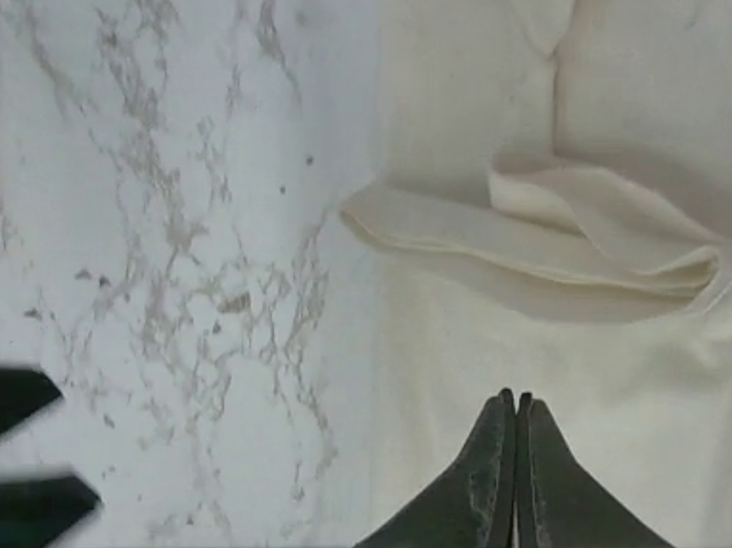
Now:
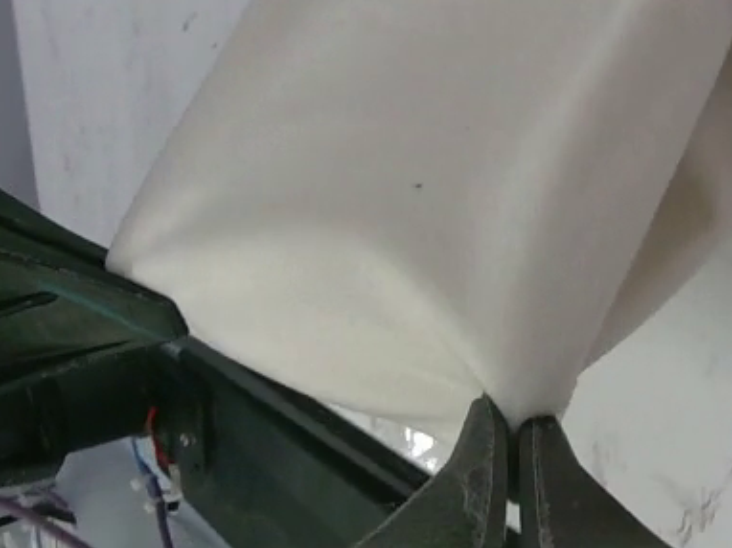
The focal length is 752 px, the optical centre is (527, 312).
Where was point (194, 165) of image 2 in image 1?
out of view
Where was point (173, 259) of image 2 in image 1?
out of view
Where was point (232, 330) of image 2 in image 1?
out of view
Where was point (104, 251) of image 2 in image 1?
out of view
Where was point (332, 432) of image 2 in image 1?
out of view
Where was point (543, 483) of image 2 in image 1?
on the gripper
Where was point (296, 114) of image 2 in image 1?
out of view
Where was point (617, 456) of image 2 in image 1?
out of view
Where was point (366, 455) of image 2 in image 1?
out of view
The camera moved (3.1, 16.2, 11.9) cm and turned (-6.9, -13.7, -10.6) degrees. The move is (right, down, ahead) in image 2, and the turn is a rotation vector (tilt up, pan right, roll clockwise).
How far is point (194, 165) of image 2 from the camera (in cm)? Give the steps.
Match in image 1: out of view, so can't triangulate
Estimated depth ≈ 22.4 cm
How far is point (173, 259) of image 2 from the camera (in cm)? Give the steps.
Match in image 1: out of view, so can't triangulate
Estimated depth ≈ 21.9 cm
